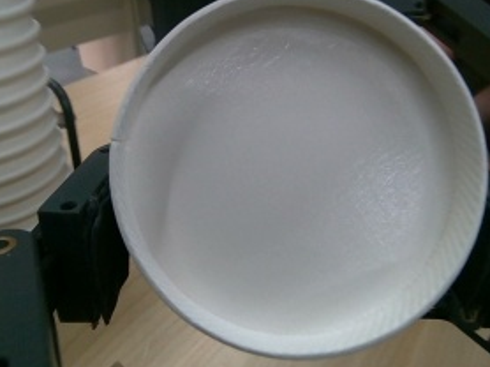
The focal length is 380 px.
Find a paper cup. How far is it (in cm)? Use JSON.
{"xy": [298, 156], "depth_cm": 7.9}
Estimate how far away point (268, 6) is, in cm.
7.6
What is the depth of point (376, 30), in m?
0.076
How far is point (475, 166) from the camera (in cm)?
7.2
